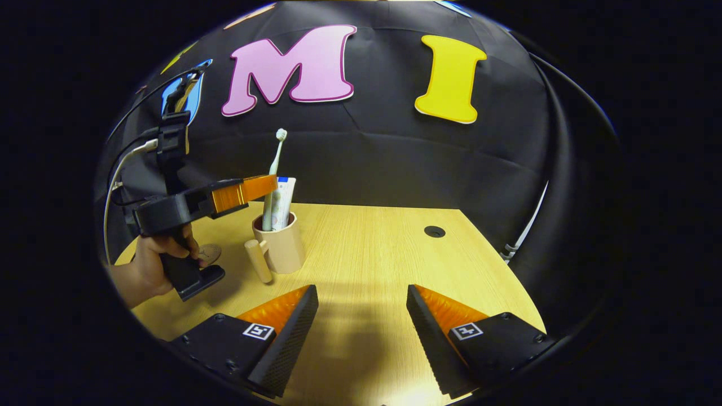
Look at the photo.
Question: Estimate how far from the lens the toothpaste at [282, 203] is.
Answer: approx. 28.2 cm

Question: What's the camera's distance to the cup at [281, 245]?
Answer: approx. 26.1 cm

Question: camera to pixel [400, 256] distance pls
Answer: approx. 33.9 cm

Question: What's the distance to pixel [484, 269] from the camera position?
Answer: approx. 28.6 cm

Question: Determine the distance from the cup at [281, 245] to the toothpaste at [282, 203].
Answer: approx. 8.0 cm

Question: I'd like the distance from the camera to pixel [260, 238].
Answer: approx. 24.8 cm

